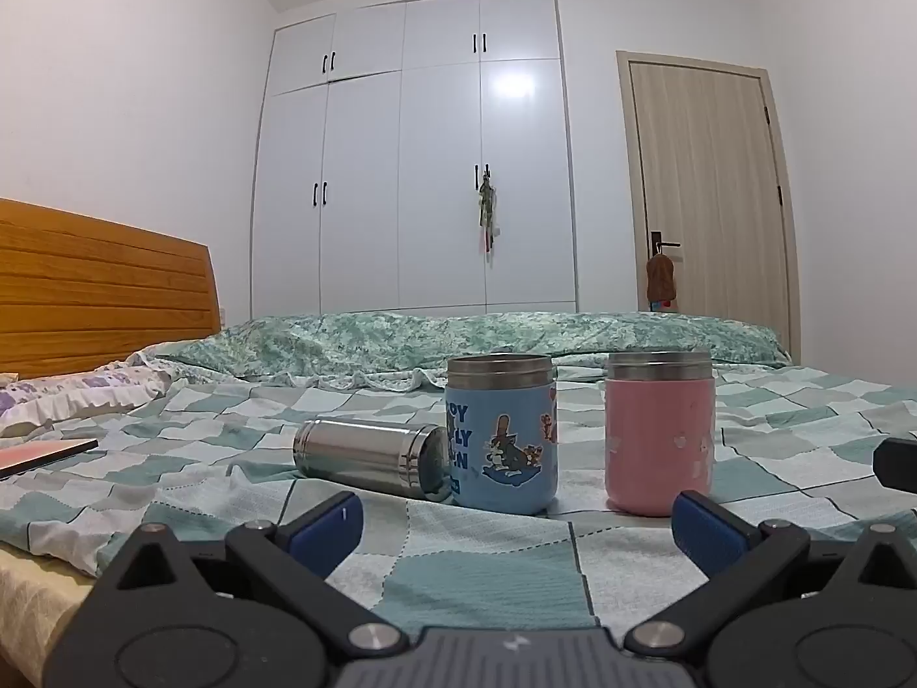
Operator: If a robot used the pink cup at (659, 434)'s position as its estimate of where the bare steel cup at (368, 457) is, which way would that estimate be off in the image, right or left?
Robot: Right
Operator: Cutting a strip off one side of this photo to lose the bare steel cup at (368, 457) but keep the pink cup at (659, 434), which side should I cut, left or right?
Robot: Left
